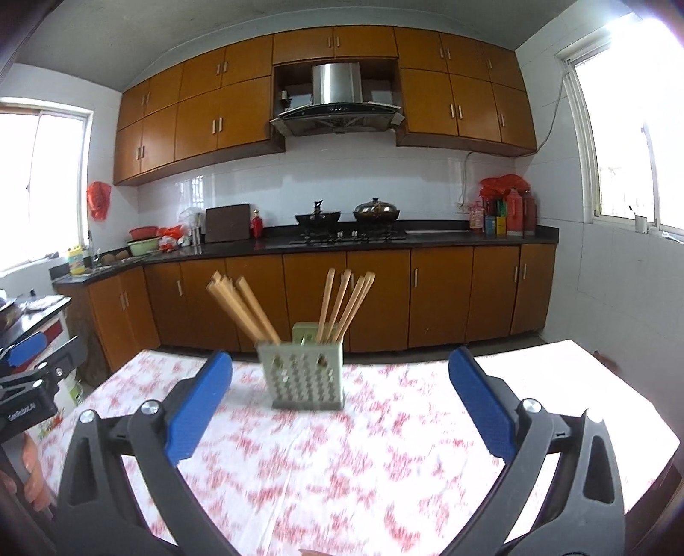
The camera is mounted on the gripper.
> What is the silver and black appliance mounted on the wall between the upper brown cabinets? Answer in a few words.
A kitchen range hood
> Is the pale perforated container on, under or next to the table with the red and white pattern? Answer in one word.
On
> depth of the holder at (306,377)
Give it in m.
0.40
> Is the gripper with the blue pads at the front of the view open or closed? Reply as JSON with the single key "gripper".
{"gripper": "open"}
